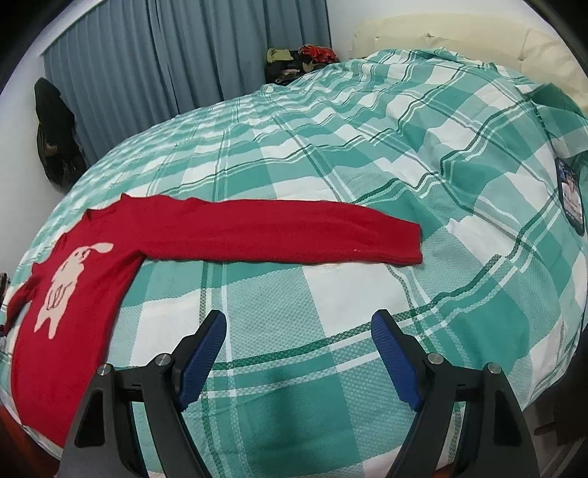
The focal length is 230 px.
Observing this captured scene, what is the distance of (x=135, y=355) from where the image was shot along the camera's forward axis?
0.497 ft

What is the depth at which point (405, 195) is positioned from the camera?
0.866ft

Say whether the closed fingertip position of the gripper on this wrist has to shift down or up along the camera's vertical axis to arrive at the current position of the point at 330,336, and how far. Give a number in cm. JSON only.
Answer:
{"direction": "down", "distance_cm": 2.5}

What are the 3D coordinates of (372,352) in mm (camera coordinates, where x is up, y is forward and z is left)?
(-72, 146, -54)

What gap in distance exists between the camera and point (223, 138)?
0.554 m

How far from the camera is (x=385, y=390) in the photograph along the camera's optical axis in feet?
0.415

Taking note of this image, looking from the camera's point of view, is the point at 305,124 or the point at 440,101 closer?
the point at 440,101

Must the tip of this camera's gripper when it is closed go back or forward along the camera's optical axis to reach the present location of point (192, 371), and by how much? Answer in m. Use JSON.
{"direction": "back", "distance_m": 0.060}

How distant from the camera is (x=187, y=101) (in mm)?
1674

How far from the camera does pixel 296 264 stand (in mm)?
216

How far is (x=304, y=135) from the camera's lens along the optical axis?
452 mm

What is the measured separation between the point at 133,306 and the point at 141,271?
58 millimetres

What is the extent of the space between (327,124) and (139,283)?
0.510 m

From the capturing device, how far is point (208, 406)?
0.127 metres

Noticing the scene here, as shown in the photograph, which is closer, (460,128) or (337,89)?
(460,128)

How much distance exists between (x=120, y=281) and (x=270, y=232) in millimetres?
207

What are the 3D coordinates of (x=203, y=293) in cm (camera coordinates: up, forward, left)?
(-3.9, 19.8, 8.9)

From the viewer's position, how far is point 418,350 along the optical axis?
0.076 meters

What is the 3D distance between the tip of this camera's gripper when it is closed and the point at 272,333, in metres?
0.049

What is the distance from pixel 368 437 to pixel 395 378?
74 millimetres

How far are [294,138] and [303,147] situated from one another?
62 millimetres

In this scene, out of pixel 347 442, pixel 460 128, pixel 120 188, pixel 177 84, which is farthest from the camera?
pixel 177 84

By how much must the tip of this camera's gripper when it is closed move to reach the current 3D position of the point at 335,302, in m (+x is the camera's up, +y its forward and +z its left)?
(-0.003, 0.049, -0.029)

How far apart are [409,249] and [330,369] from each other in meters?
0.144

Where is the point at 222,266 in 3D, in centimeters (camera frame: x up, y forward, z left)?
(-1.4, 22.4, 7.7)

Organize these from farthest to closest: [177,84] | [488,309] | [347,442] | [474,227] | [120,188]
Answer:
[177,84], [120,188], [474,227], [488,309], [347,442]
